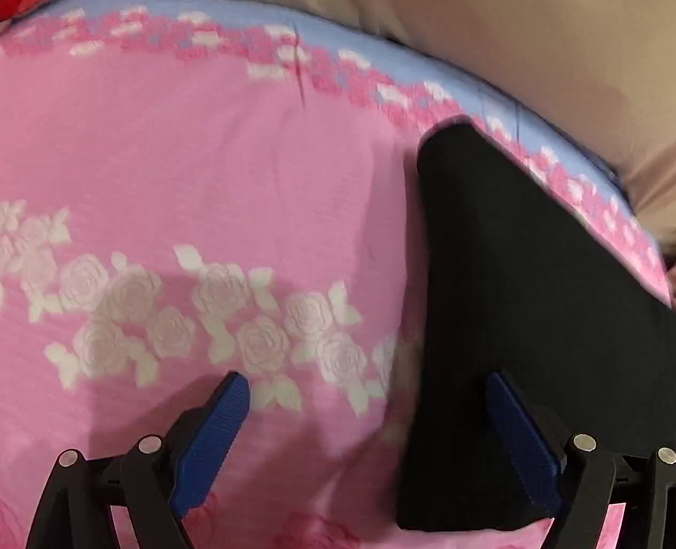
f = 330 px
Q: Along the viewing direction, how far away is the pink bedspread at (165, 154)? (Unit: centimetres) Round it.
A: 15cm
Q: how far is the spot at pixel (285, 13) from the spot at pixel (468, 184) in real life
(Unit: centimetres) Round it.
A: 35cm
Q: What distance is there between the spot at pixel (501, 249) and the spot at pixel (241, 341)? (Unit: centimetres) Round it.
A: 13cm
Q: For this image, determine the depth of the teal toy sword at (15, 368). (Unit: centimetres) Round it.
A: not in this picture
